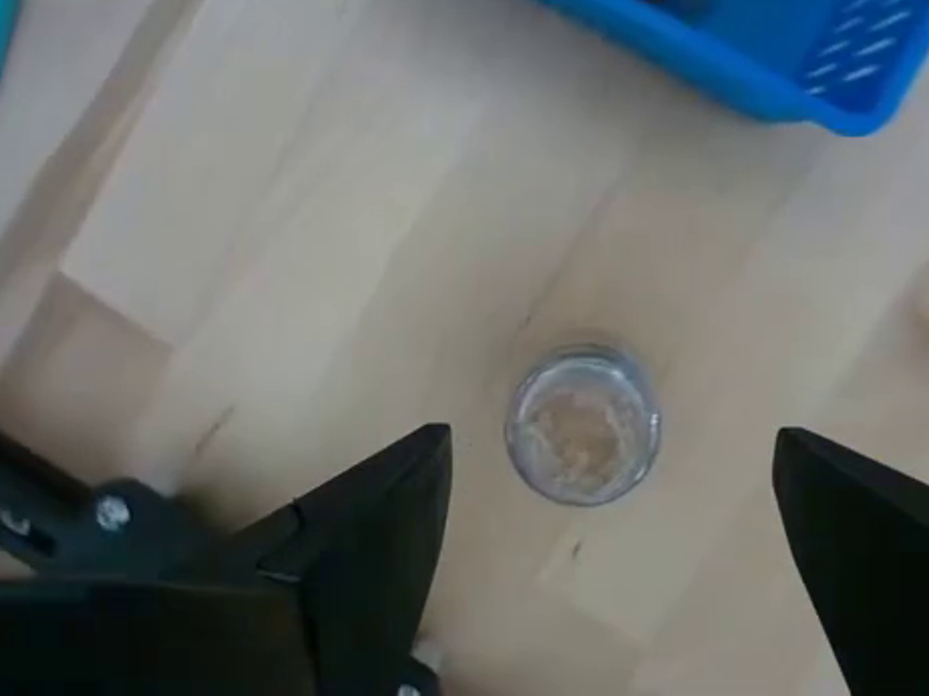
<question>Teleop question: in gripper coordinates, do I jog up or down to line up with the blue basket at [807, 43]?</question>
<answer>up</answer>
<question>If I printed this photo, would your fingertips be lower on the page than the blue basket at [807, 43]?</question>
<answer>yes</answer>
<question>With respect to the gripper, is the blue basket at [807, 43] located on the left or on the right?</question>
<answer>right</answer>
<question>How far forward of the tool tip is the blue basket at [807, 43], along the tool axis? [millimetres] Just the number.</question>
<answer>119</answer>
